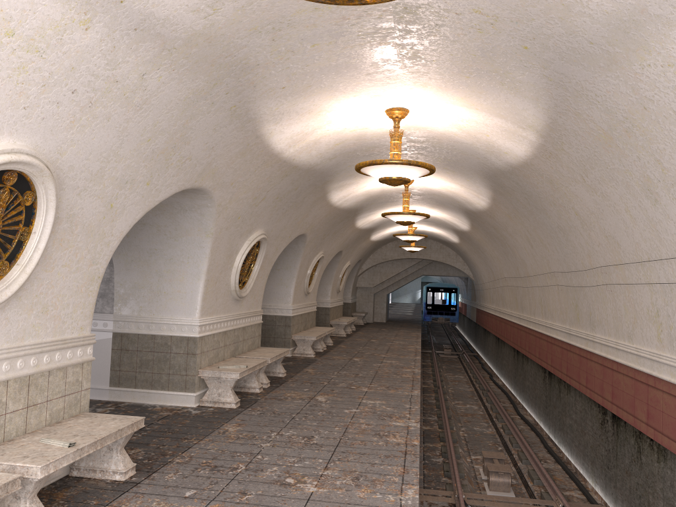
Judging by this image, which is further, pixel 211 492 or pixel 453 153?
pixel 453 153

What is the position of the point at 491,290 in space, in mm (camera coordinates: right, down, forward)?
(5371, 1305, 20486)

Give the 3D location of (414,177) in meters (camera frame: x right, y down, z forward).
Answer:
(0.94, -0.94, 7.23)

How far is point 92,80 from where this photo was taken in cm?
408

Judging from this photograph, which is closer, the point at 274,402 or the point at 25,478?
the point at 25,478

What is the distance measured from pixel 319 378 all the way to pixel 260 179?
4.53 m

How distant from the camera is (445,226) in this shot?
1920 cm

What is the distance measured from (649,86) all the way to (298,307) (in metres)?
11.4

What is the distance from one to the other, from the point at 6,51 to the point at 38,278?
1.97 m

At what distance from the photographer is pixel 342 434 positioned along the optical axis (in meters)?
7.06

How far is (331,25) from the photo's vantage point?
16.1 ft

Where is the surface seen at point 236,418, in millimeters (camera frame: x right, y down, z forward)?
(-1321, 2148, 7633)

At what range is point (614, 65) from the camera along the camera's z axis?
426cm

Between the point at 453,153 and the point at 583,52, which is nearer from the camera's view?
the point at 583,52

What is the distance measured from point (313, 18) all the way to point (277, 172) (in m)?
3.80

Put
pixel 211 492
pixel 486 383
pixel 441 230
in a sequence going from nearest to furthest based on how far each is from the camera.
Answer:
pixel 211 492
pixel 486 383
pixel 441 230

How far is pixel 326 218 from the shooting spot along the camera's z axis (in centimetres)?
1327

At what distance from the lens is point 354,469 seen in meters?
5.74

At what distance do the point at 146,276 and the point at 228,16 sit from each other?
4934mm

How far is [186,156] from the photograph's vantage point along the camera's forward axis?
5982mm

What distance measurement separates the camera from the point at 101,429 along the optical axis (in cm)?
491

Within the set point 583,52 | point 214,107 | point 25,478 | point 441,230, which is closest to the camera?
point 25,478

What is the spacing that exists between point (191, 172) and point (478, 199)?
7115 millimetres
